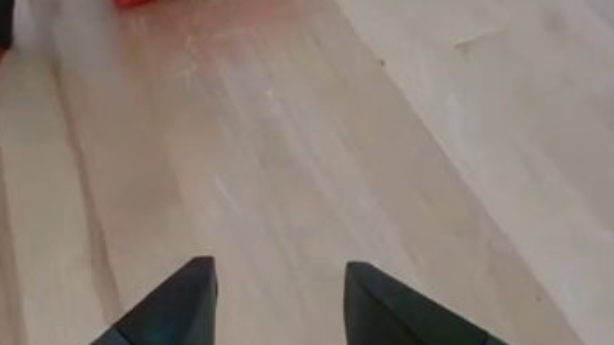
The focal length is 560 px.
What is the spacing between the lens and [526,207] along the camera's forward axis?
0.296 m

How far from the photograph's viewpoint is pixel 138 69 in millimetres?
349

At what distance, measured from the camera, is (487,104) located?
33.4 cm

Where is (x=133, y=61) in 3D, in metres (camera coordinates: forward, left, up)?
(0.353, 0.113, 0.072)

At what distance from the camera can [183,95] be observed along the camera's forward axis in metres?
0.337

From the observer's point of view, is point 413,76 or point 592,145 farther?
point 413,76

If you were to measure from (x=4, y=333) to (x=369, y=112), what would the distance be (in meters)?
0.227

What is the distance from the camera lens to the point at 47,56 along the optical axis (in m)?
0.357

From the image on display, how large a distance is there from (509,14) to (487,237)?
165 millimetres

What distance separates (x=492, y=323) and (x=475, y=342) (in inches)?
7.90

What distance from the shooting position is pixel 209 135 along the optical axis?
1.050ft

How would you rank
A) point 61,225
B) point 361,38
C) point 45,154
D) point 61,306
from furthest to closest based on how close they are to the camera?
1. point 361,38
2. point 45,154
3. point 61,225
4. point 61,306

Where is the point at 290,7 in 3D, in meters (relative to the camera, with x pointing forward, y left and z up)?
(0.381, 0.012, 0.111)

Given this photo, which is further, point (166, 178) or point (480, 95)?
point (480, 95)

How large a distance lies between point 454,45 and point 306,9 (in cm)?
9.8

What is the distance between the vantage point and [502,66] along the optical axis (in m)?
0.351

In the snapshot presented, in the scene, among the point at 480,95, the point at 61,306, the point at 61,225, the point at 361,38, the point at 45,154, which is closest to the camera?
the point at 61,306

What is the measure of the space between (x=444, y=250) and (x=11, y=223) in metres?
0.226

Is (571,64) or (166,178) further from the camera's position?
(571,64)

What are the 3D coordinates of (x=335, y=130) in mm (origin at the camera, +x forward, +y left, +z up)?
(322, -15, 24)

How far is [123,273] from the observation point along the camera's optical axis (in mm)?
270

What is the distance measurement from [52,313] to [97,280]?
26 millimetres

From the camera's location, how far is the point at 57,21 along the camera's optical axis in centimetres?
37.5
